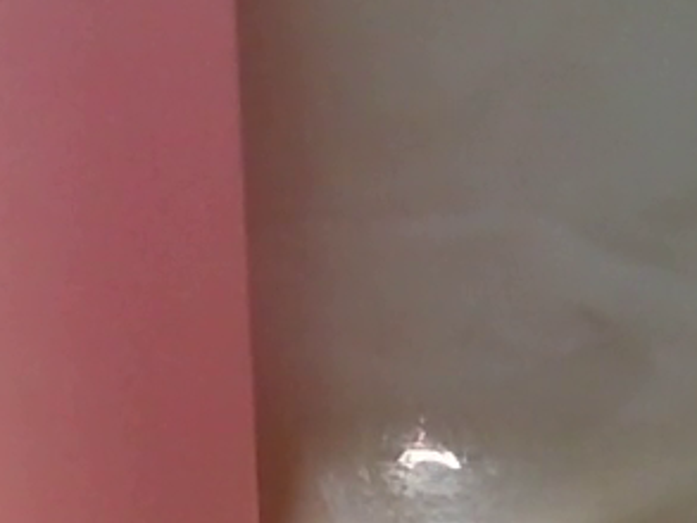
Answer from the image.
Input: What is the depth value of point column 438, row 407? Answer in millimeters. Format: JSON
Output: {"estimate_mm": 69}
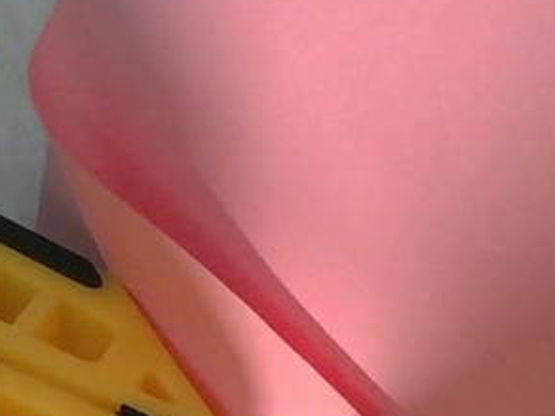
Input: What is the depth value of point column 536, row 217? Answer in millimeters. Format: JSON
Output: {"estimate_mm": 69}
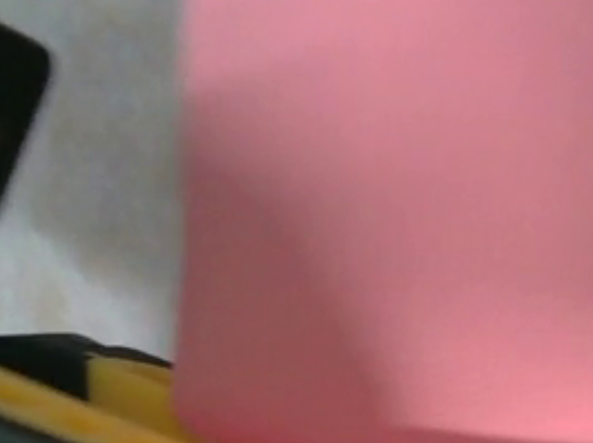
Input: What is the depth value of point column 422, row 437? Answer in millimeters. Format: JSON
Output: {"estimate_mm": 158}
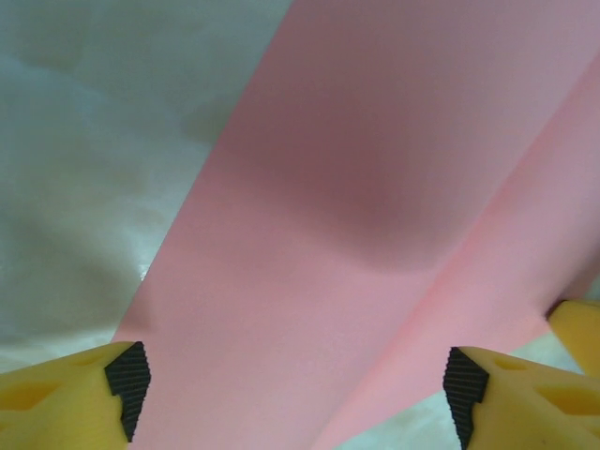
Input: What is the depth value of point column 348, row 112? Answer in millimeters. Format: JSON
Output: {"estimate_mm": 99}
